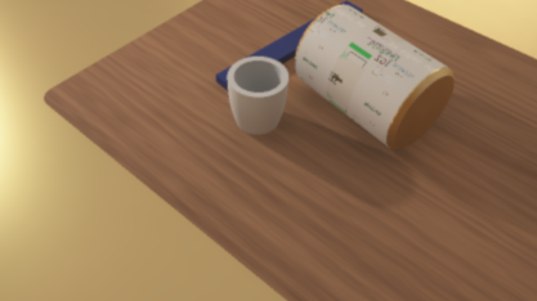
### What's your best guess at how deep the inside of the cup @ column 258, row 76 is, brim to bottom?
4.3 cm

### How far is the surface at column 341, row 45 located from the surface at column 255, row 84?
7.9 cm

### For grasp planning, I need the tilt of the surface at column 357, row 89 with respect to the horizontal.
67°

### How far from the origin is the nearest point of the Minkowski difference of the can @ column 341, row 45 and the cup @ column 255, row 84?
1.9 cm

